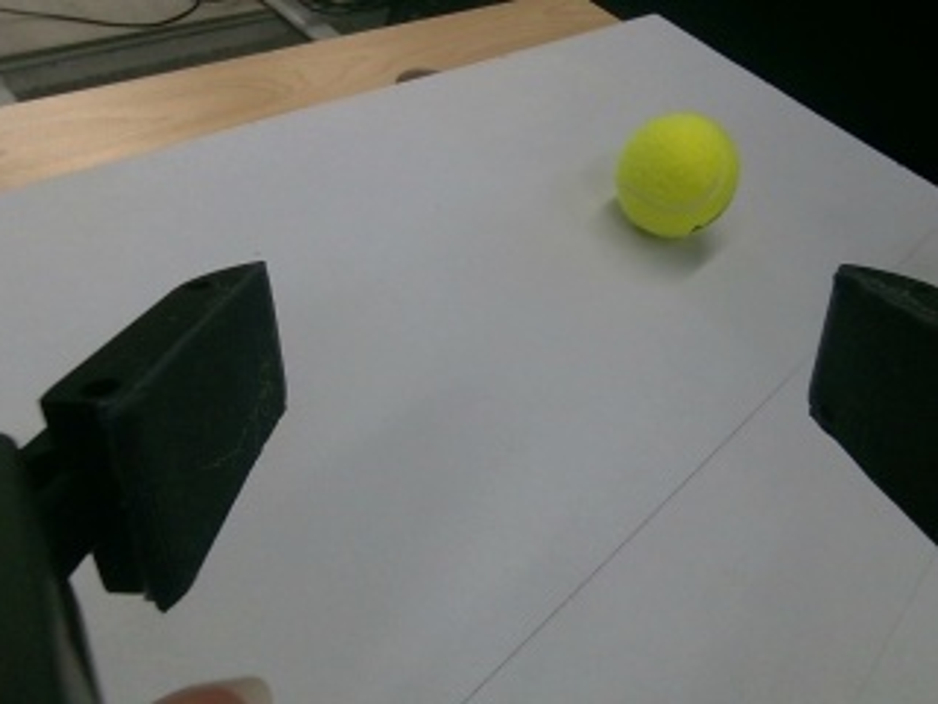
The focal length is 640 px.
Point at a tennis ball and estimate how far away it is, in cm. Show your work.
Position in the image: (678, 174)
Endpoints: (677, 112), (677, 236)
Size in the image = 236 - 112 = 124 px
Actual size ≈ 6.4 cm
Distance = focal length · actual size / size in the image = 640 · 6.4 / 124 = 33.0 cm
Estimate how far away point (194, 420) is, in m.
0.075
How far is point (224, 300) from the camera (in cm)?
8.2
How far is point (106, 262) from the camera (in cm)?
27.6
